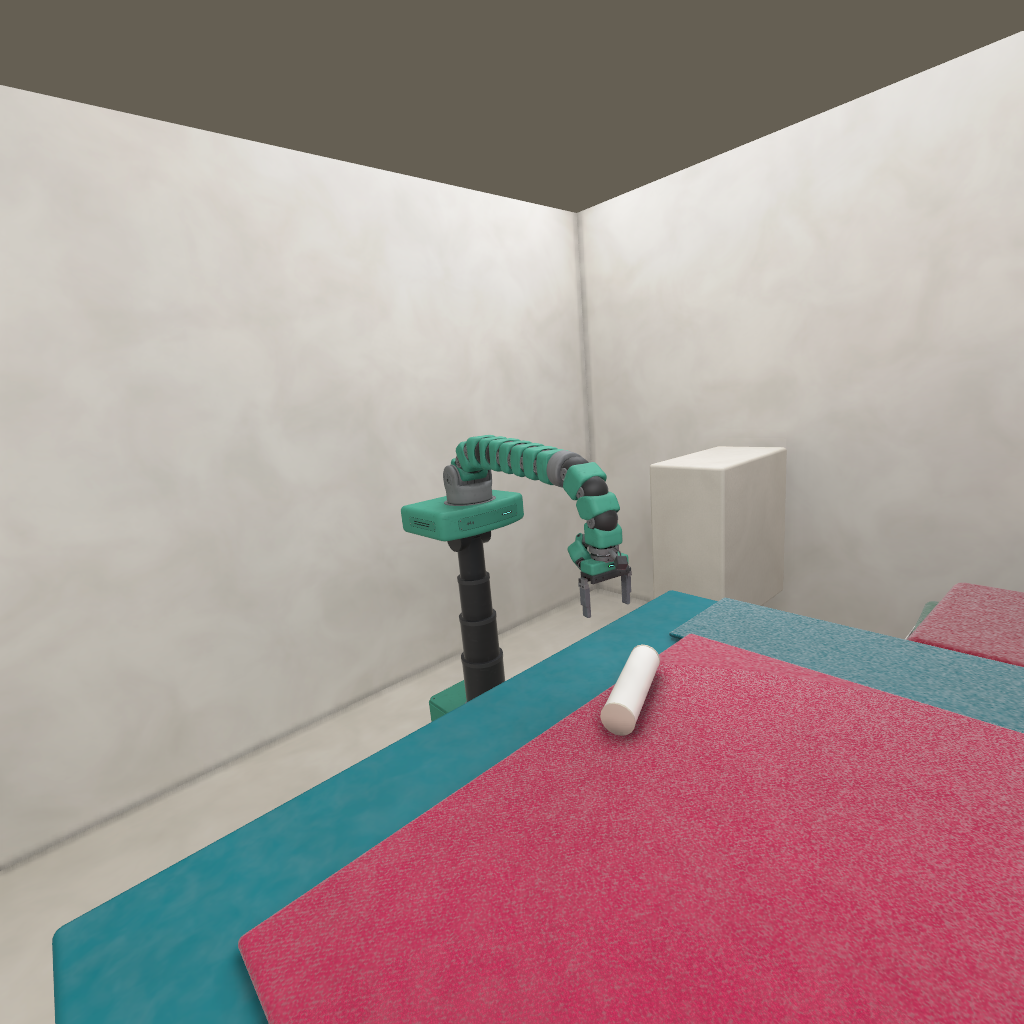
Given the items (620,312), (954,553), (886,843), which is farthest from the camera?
(620,312)

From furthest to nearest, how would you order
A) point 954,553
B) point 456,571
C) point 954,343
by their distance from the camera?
point 456,571, point 954,553, point 954,343

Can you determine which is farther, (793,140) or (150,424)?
(793,140)

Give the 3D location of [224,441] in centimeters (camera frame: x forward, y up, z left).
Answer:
(215.0, 28.5, 116.2)

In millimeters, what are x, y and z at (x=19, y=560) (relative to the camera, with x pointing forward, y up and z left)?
(1778, -162, 1646)

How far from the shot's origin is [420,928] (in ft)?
2.392

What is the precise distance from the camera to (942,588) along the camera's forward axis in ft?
7.670

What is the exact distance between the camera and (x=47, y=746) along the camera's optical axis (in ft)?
6.164

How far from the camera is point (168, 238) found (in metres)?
1.955

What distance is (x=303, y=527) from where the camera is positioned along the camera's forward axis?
2.400m

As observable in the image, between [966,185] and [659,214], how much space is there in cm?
135.5

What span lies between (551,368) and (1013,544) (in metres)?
2.368

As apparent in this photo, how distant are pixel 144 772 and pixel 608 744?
2005 millimetres

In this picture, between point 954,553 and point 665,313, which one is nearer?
point 954,553

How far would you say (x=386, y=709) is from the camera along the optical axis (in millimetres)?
2585

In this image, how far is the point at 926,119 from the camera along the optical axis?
2059 millimetres

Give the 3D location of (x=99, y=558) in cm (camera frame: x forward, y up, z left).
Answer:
(192.0, -16.8, 148.9)

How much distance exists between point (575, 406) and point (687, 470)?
56.14 inches

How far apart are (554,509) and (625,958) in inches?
113.42

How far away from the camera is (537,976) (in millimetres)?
656

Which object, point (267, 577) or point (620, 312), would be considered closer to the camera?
point (267, 577)

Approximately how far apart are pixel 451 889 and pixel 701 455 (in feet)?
6.966

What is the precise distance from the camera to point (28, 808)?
6.109ft
